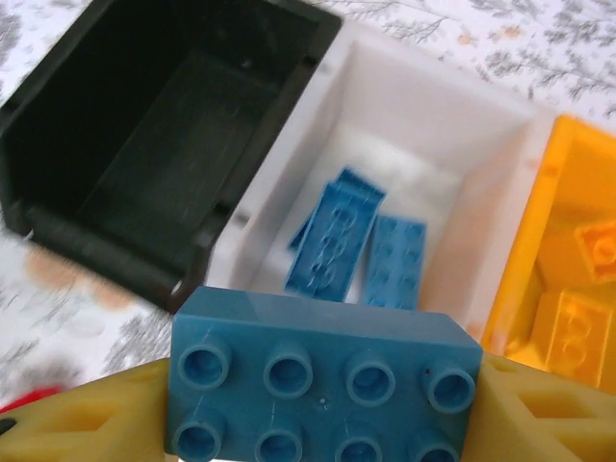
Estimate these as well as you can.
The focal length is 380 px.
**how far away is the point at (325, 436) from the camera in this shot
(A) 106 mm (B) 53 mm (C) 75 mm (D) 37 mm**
C

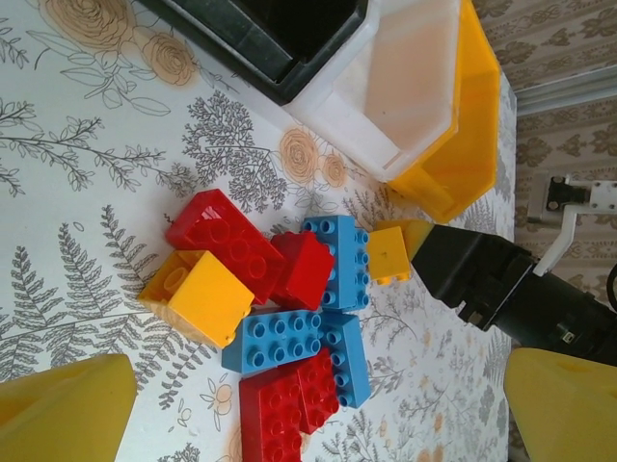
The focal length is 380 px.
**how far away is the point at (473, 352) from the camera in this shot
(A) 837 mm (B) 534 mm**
B

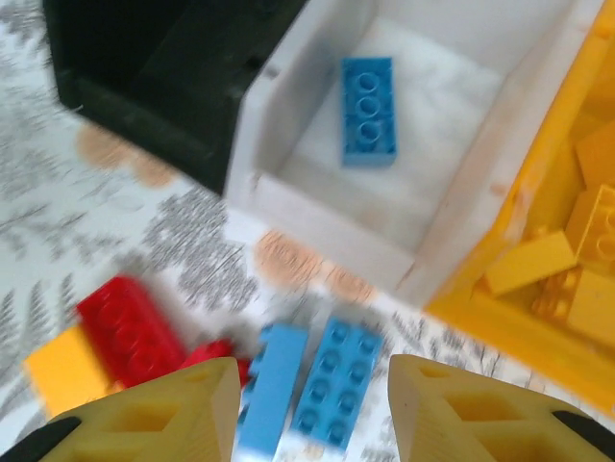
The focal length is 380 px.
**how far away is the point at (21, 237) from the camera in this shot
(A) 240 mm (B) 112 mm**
A

